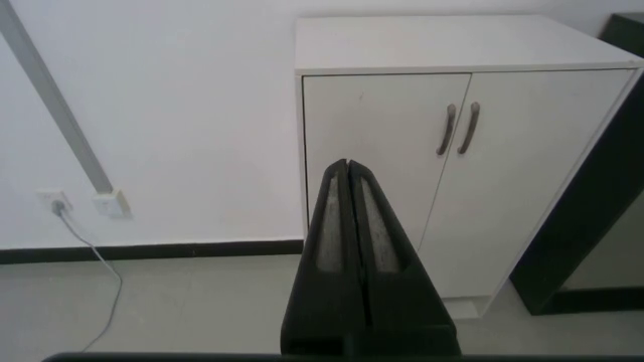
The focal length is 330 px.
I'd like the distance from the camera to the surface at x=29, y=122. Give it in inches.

About 29.9 in.

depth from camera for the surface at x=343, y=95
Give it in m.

About 0.452 m.

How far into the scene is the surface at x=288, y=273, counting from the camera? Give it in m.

About 1.050 m.

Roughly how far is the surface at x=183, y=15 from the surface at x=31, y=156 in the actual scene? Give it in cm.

About 55.8 cm.

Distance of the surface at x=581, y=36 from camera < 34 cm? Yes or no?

No.

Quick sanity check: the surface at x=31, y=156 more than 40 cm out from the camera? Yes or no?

Yes.

